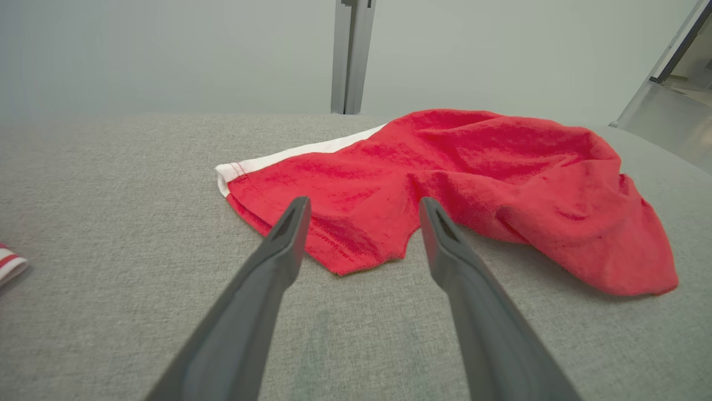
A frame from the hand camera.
In the comparison between the garment seen at <462, 177> and the spot at <300, 336>, the closer to the camera is the spot at <300, 336>.
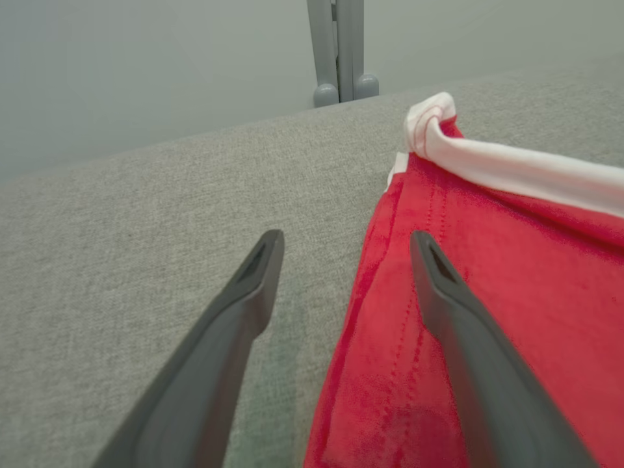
In the comparison between the metal post seen at <346, 52> and the spot at <60, 370>, the closer to the camera is the spot at <60, 370>.
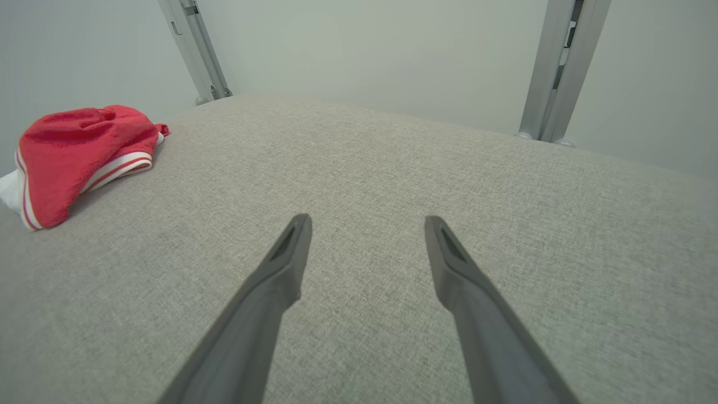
In the comparison between the garment seen at <73, 149> and the spot at <401, 237>, the closer to the camera is the spot at <401, 237>.
